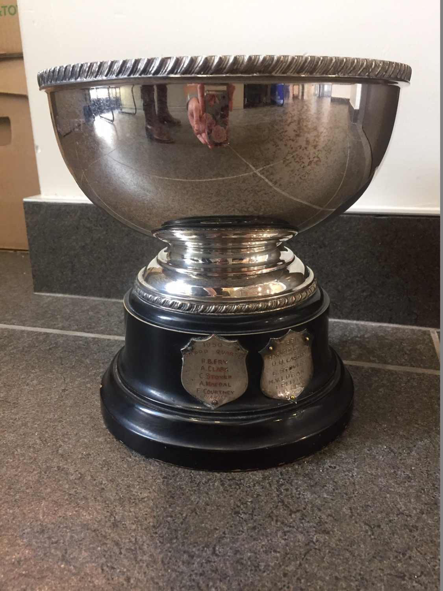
Query: Can u tell how long the gadrooned rim of bowl seen at 223,69 is
Result: about 20.6 cm
Query: Which sits closer to the camera, the gadrooned rim of bowl seen at 223,69 or the black turned wood base, in this frame?
Result: the gadrooned rim of bowl
Query: If you stretched a string from the silver rose bowl trophy seen at 224,238 straight to the gadrooned rim of bowl seen at 223,69, how long would it be?
Result: about 13.7 cm
Query: Which is of larger size, the black turned wood base or the silver pedestal stem?
Result: the black turned wood base
Query: Quick question, how long is the silver rose bowl trophy?
Result: about 27.8 cm
Query: What's the length of the vector from the polished silver bowl seen at 263,150 to the black turned wood base seen at 235,422?
Result: about 18.7 cm
Query: What depth would a depth sensor at the camera report for the silver rose bowl trophy?
Result: about 49.6 cm
